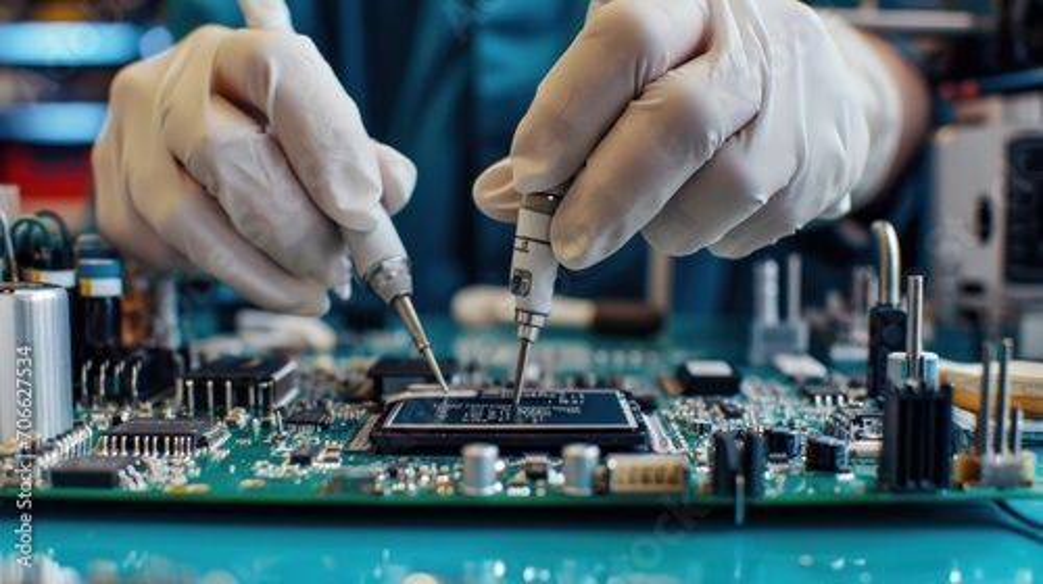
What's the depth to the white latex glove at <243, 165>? It's roughly 54.6 centimeters from the lens.
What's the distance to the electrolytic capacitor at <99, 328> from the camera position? Roughly 55.0 centimeters.
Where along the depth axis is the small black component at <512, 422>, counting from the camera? Roughly 47.2 centimeters from the viewpoint.
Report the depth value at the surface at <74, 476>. Looks like 44.2 centimeters.
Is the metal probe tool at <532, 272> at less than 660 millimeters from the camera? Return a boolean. true
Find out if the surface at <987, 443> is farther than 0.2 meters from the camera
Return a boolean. true
